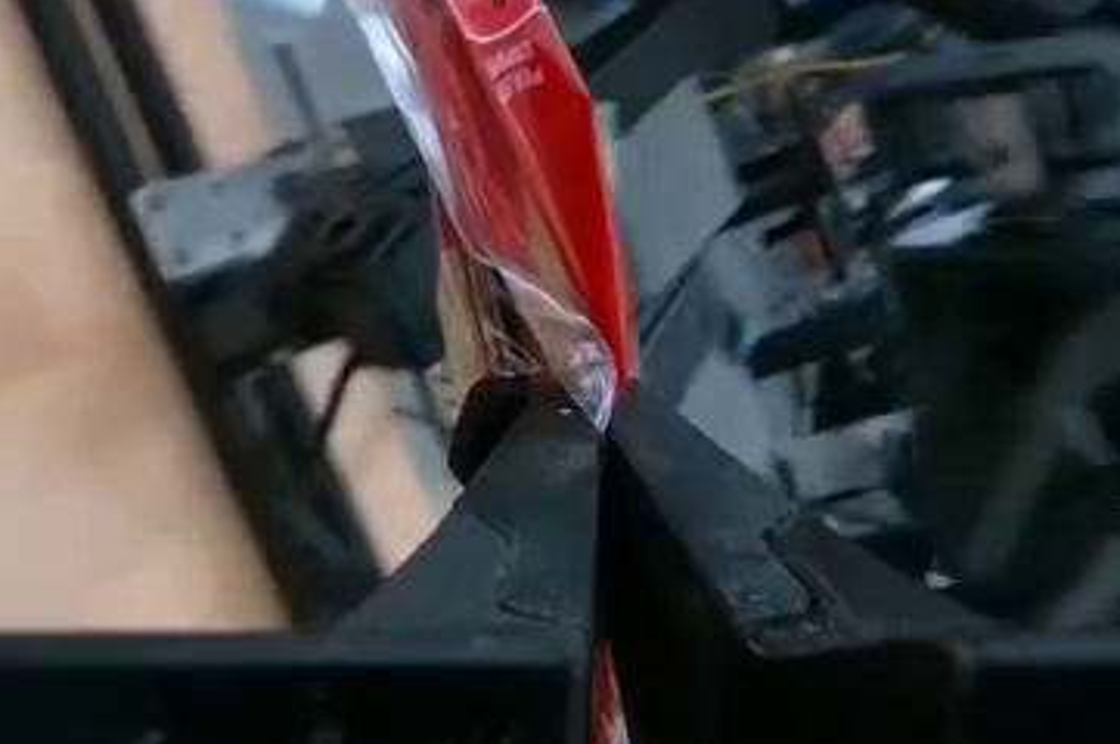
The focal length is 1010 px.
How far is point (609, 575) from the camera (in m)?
0.086
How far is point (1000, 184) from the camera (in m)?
0.232
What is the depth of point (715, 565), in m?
0.066
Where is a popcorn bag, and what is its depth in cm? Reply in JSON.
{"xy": [479, 69], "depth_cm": 10.5}
